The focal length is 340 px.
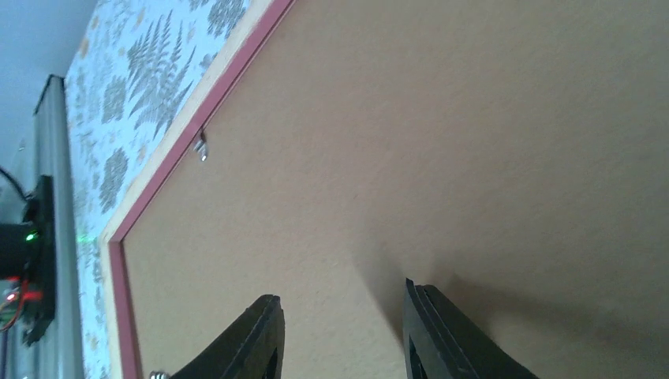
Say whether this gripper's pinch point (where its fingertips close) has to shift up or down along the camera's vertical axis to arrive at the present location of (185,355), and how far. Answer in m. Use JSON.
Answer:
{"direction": "down", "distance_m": 0.050}

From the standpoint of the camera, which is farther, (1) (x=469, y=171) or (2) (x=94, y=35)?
(2) (x=94, y=35)

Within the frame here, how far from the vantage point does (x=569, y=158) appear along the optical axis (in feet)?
0.289

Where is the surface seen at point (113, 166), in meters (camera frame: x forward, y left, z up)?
(0.311, 0.205, 0.024)

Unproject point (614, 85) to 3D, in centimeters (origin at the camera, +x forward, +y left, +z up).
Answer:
(8.4, -7.0, 2.7)

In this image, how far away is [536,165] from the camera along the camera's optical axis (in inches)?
3.64

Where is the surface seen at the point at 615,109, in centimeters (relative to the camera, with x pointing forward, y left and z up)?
(8.3, -7.0, 2.1)

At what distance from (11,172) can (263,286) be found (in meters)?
0.731

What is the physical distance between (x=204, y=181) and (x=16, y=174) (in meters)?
0.619

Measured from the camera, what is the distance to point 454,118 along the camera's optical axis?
10.8 centimetres

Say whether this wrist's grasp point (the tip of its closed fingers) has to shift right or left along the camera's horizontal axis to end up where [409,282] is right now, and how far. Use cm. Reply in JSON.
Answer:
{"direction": "right", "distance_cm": 1.9}

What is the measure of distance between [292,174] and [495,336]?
0.314ft

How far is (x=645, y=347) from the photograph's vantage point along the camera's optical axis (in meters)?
0.074

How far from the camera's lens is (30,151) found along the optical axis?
0.541 m

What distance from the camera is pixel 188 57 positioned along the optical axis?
0.250 m

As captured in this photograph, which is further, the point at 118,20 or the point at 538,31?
the point at 118,20

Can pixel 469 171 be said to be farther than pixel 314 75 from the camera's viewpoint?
No

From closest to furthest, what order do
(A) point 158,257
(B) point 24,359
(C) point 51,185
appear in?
1. (A) point 158,257
2. (B) point 24,359
3. (C) point 51,185

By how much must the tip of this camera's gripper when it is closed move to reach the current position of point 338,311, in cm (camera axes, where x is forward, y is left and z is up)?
(2.6, 0.1, -0.9)

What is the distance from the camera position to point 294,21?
0.534ft

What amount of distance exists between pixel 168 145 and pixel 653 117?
0.217m

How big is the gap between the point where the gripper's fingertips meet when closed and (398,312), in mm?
22

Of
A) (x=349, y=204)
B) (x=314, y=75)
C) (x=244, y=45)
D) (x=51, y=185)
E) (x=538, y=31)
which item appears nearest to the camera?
(x=538, y=31)

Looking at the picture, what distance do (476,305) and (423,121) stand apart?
0.197 feet

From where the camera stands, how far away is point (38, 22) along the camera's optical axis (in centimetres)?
47.8

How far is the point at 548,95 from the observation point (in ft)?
0.304

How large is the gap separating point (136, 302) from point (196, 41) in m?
0.184
